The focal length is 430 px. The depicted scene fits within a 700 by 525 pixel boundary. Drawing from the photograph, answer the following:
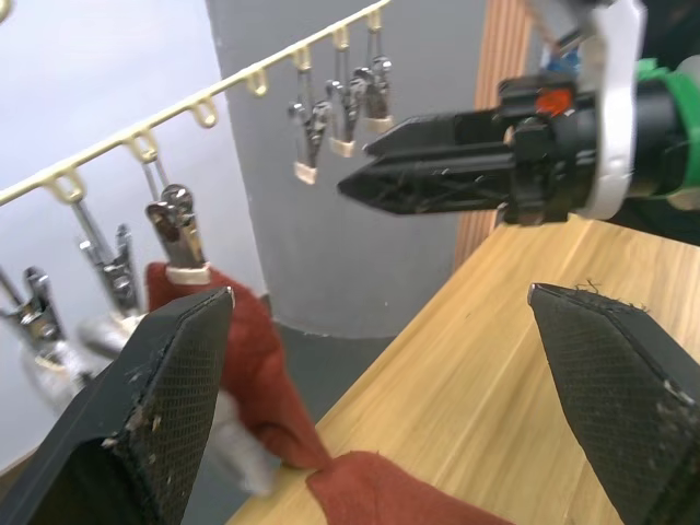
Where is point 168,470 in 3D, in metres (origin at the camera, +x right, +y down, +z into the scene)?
(-0.028, 0.033, 0.066)

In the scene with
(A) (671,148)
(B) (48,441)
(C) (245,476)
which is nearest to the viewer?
(B) (48,441)

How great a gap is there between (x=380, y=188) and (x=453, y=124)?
5.7 centimetres

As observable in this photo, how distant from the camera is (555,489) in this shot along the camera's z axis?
27.4 cm

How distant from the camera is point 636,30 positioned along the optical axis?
145 millimetres

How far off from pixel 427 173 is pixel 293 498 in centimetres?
23.0

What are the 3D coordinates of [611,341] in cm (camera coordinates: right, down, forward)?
(4.6, 1.4, 7.3)

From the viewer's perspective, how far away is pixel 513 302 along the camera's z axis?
419 millimetres

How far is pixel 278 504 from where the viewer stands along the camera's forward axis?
0.278 m

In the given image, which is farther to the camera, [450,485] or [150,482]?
[450,485]

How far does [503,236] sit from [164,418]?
50.3 centimetres

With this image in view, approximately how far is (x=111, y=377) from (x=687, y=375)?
0.086 metres

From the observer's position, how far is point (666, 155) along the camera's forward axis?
15.7cm

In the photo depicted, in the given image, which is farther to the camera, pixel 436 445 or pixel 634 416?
pixel 436 445

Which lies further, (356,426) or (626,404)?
(356,426)

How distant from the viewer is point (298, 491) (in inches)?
11.19

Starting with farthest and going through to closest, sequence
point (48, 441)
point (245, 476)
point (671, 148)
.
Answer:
point (245, 476)
point (671, 148)
point (48, 441)

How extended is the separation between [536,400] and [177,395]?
0.322 metres

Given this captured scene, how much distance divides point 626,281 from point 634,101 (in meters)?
0.345

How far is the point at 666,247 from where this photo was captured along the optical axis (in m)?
0.487

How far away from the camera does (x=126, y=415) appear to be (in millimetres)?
59

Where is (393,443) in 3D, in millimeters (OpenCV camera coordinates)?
(32, 132, 307)

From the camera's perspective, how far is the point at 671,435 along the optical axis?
60 mm
